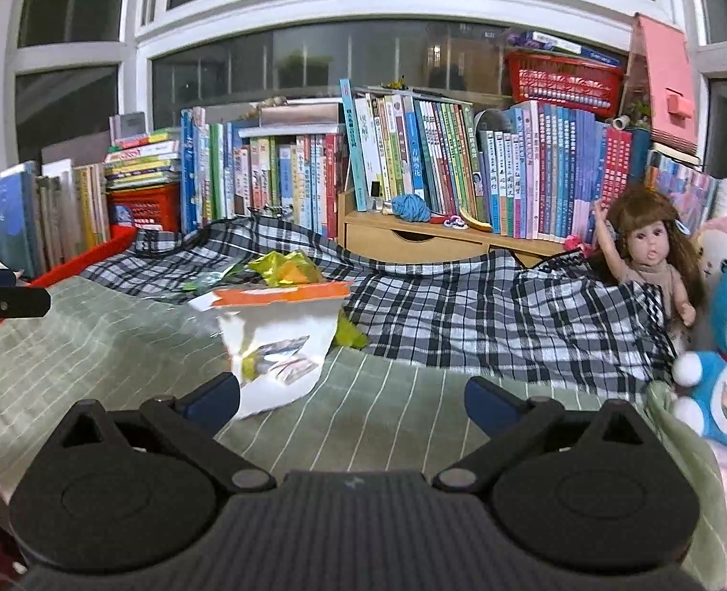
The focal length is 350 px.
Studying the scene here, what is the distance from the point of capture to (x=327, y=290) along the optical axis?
32.1cm

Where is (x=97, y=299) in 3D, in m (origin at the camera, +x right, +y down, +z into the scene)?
(-0.431, 0.008, 0.458)

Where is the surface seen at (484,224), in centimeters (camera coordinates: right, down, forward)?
(19.7, -11.4, 54.8)

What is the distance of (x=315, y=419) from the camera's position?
312mm

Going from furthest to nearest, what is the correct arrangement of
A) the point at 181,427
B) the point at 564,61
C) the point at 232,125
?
the point at 232,125, the point at 564,61, the point at 181,427

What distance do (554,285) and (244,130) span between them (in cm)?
60.4

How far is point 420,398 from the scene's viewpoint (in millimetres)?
335

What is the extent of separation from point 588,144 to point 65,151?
1187 millimetres

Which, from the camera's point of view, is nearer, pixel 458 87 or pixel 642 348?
pixel 642 348

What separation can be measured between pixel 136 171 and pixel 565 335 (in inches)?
34.33

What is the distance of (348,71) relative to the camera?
29.18 inches

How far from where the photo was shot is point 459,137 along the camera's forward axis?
54.9 cm

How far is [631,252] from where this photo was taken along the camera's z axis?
38.9cm

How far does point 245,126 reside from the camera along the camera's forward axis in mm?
606

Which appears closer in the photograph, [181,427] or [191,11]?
[181,427]

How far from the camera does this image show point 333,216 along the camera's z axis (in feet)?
2.008

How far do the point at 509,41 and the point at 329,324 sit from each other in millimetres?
527

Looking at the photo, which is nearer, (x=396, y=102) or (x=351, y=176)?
(x=396, y=102)

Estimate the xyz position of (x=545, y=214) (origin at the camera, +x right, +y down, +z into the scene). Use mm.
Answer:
(307, -135, 531)

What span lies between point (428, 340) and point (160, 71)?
3.516ft

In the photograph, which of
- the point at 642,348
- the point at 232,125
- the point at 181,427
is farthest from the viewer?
the point at 232,125

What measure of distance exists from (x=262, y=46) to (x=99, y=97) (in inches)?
20.03

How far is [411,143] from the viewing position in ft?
1.887
